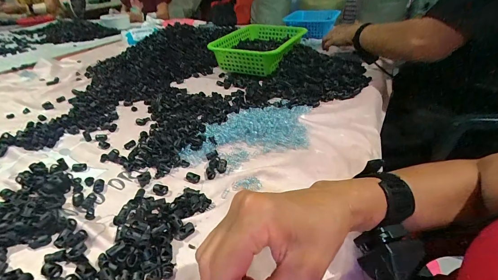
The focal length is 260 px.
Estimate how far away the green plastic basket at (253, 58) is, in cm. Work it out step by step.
Edges: (207, 46), (307, 30)
Physical size ≈ 31.8 cm
Apparent size = √((307 − 207)² + (46 − 30)²) = 101 px
Distance = focal length × physical size / apparent size = 260 × 31.8 / 101 = 81.9 cm
